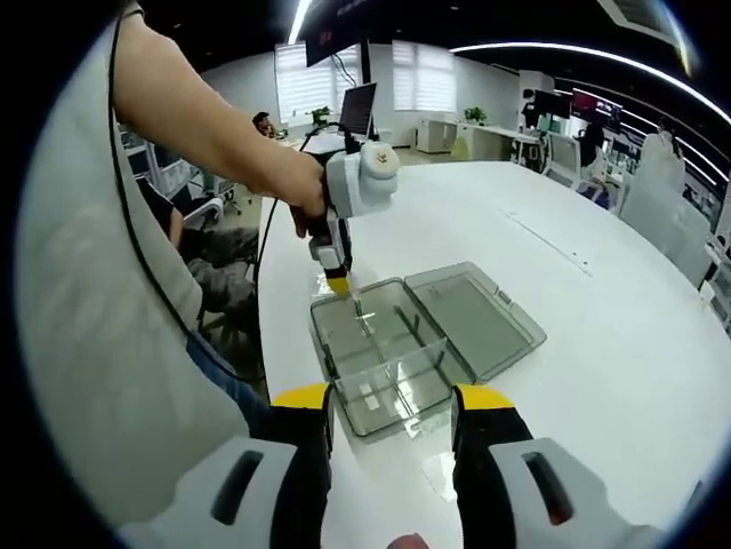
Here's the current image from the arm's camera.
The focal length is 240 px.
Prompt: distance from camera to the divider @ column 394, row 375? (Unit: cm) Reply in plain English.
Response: Relative to the camera, the divider @ column 394, row 375 sits at a depth of 23.2 centimeters.

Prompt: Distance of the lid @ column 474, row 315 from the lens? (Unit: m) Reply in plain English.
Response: The lid @ column 474, row 315 appears at a camera distance of 0.283 meters.

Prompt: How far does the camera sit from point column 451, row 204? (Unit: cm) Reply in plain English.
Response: The distance between the lens and point column 451, row 204 is 58.3 centimeters.

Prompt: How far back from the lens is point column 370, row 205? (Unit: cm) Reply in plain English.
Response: Measured from the camera, point column 370, row 205 is 24.1 centimeters away.

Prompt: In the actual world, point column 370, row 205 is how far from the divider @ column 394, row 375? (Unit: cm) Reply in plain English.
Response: Going straight from point column 370, row 205 to the divider @ column 394, row 375 covers 17.7 centimeters.

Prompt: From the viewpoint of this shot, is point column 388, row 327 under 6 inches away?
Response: No

